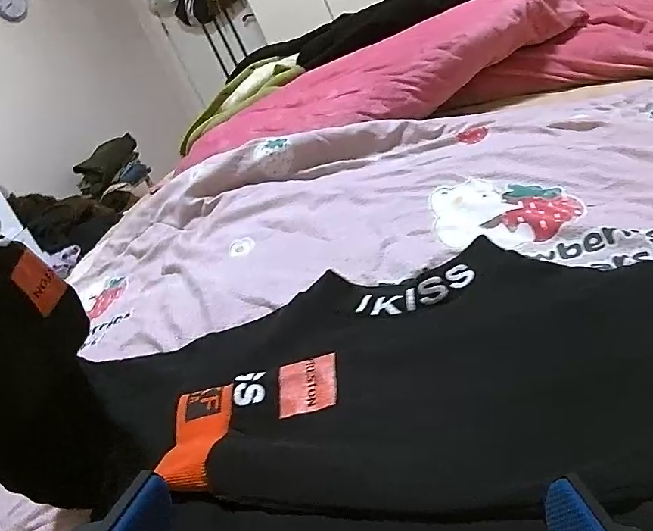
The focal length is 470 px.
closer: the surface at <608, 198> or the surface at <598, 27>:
The surface at <608, 198>
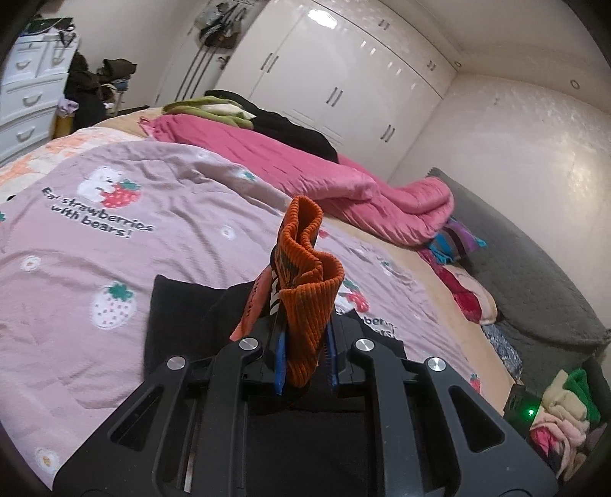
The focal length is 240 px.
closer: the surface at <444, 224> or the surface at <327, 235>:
The surface at <327, 235>
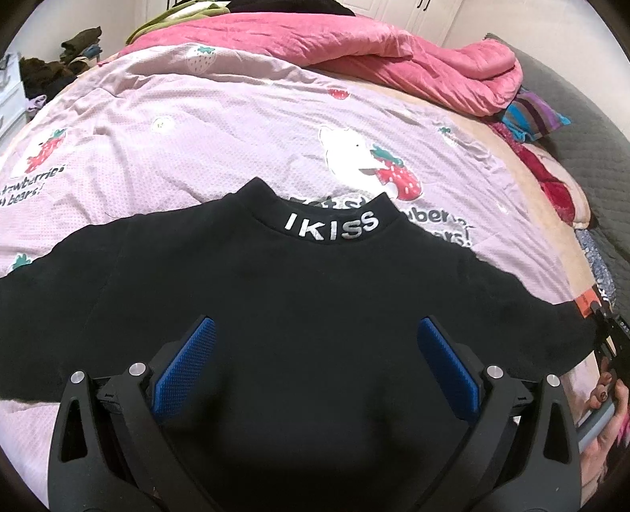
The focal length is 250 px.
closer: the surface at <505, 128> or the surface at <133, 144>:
The surface at <133, 144>
